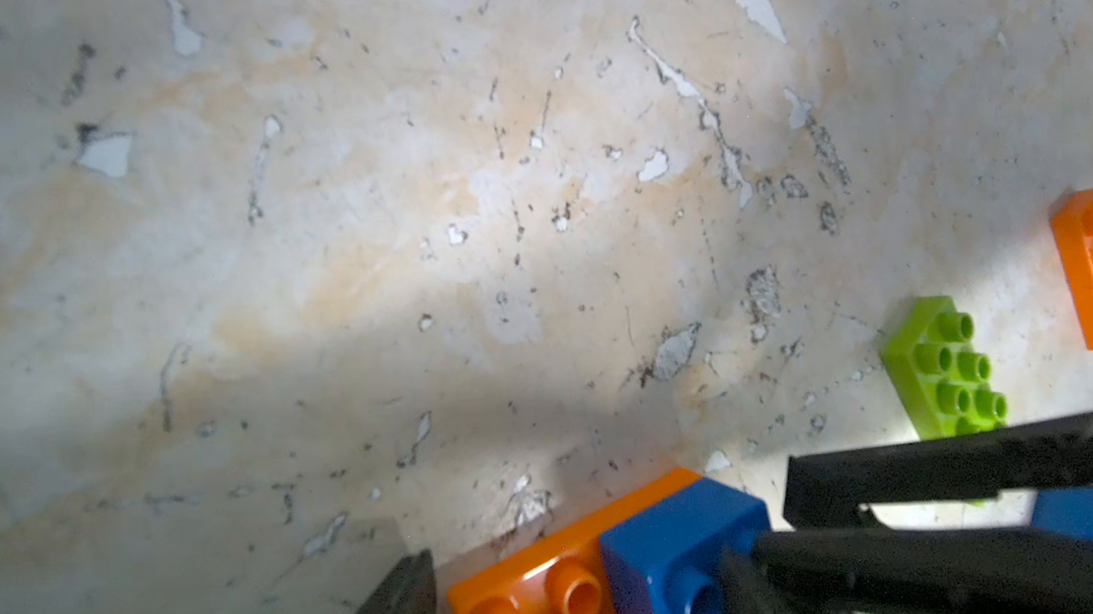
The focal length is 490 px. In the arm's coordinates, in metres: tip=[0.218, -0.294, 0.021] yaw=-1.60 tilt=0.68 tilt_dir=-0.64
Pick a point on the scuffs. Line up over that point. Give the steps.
Scuffs: pixel (683, 86)
Going straight down, the gripper lands at: (579, 580)
Gap right in the image ≈ 0.035 m
Gap up in the image ≈ 0.105 m
Image right, in the arm's axes = (cos(yaw), sin(yaw)) = (cos(-1.60), sin(-1.60)) = (-0.029, -1.000)
Image up, in the arm's axes = (-sin(yaw), cos(yaw)) = (1.000, -0.029)
Move = gap right · image right + gap up · image up = 0.035 · (-0.029, -1.000) + 0.105 · (1.000, -0.029) = (0.104, -0.038) m
Target = tip + move = (0.218, -0.294) + (0.104, -0.038) = (0.322, -0.332) m
Length of the move = √(0.104² + (-0.038)²) = 0.111 m
Already lined up (within 0.02 m)? 0.111 ≥ 0.02, so no
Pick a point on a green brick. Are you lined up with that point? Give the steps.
Green brick: pixel (943, 369)
Going straight down, the gripper lands at: (579, 580)
Gap right in the image ≈ 0.124 m
Gap up in the image ≈ 0.035 m
Image right, in the arm's axes = (cos(yaw), sin(yaw)) = (cos(-1.60), sin(-1.60)) = (-0.029, -1.000)
Image up, in the arm's axes = (-sin(yaw), cos(yaw)) = (1.000, -0.029)
Move = gap right · image right + gap up · image up = 0.124 · (-0.029, -1.000) + 0.035 · (1.000, -0.029) = (0.031, -0.125) m
Target = tip + move = (0.218, -0.294) + (0.031, -0.125) = (0.249, -0.419) m
Length of the move = √(0.031² + (-0.125)²) = 0.129 m
Lined up (within 0.02 m)? 0.129 ≥ 0.02, so no
